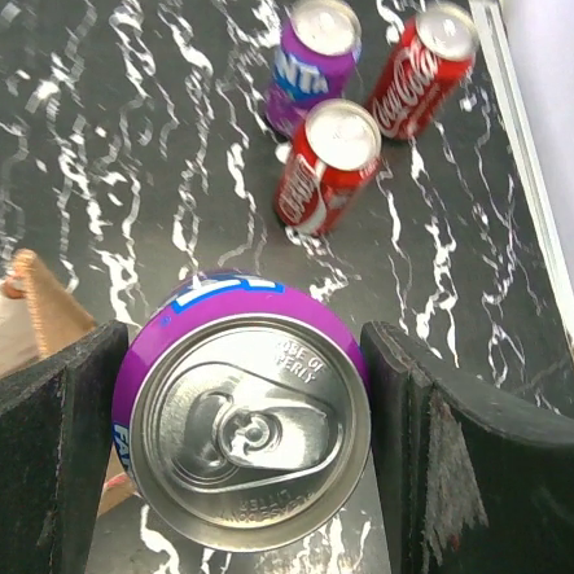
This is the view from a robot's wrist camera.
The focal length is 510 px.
In real life, the red Coca-Cola can at (434, 52) is about 4.7 inches long.
Measured across, the red Coca-Cola can at (434, 52) comes to 2.3 inches.
The red Coca-Cola can at (434, 52) lies at a distance from the purple Fanta can at (316, 56) of about 3.8 inches.
